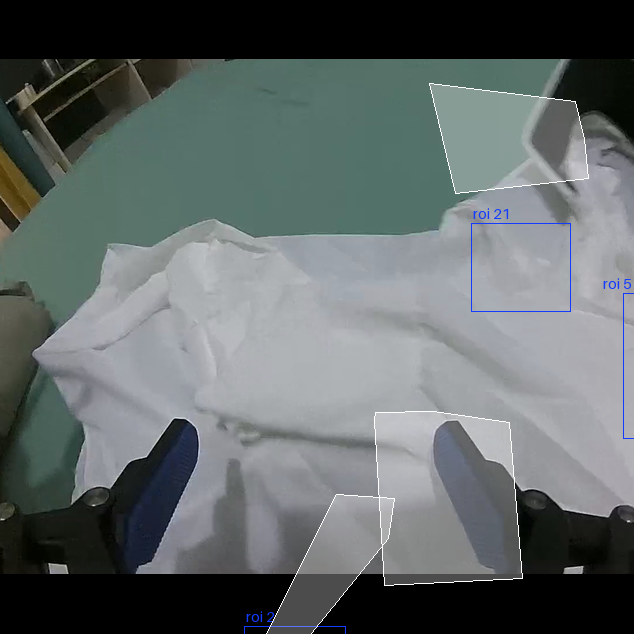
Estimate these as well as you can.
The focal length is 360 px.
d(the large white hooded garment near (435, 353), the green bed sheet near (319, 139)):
12 in
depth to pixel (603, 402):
5 in
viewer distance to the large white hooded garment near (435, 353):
7 in
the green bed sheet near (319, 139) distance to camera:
15 in
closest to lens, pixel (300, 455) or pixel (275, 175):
pixel (300, 455)
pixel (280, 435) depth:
7 in
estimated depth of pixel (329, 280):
9 in
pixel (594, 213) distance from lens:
8 in
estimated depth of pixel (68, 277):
15 in
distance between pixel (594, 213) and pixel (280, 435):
10 in
